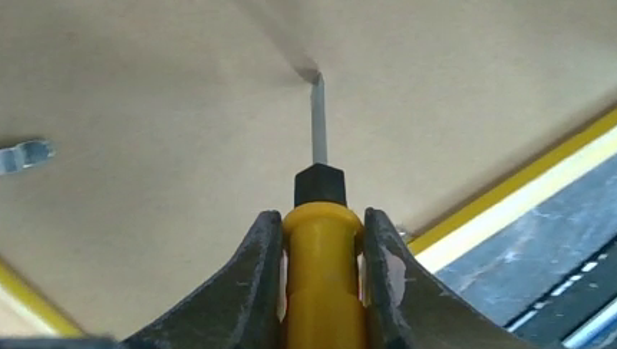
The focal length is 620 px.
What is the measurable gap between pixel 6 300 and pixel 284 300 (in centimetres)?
11.4

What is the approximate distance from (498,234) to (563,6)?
10.9 centimetres

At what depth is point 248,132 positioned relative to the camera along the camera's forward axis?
19.2 centimetres

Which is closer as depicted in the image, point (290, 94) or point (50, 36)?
point (50, 36)

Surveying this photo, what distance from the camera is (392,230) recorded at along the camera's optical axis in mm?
126

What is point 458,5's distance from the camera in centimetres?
19.4

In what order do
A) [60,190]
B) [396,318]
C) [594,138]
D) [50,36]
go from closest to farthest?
[396,318]
[50,36]
[60,190]
[594,138]

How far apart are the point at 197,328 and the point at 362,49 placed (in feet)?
0.42

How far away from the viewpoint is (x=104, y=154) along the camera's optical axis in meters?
0.18

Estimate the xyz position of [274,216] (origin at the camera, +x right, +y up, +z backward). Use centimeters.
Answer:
(-0.7, -0.9, -13.9)

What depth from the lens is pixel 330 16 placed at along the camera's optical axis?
0.594 feet

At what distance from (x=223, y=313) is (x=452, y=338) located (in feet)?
0.10

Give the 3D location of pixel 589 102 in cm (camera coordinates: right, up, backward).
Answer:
(11.1, 2.8, -23.9)

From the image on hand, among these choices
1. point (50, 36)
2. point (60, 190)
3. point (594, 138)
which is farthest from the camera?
point (594, 138)

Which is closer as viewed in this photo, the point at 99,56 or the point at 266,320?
the point at 266,320

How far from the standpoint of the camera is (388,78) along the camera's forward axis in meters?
0.20

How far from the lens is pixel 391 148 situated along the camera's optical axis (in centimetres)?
21.6

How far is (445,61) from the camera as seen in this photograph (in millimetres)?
204

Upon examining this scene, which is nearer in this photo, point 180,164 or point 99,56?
point 99,56

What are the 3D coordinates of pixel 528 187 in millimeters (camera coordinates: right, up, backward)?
(86, -5, -240)

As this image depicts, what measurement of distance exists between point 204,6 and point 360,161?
0.08 meters

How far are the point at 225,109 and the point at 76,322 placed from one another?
87 mm

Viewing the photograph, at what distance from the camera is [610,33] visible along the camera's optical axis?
0.738ft
